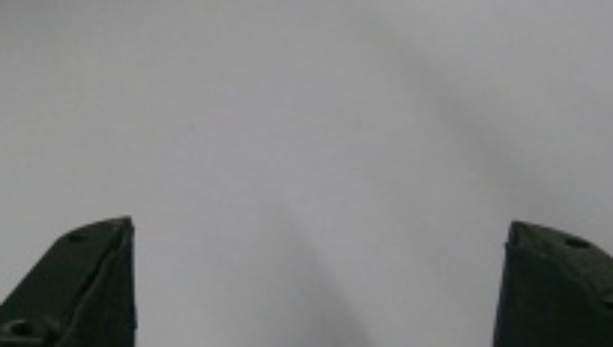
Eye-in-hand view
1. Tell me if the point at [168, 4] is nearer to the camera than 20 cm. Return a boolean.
false
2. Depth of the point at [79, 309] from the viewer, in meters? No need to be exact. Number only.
0.07
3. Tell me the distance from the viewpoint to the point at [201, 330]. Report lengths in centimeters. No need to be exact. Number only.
17
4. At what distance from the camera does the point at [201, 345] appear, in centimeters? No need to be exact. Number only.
17
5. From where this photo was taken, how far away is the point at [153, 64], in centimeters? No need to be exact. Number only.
23
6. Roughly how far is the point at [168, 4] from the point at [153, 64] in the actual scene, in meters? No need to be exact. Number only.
0.03
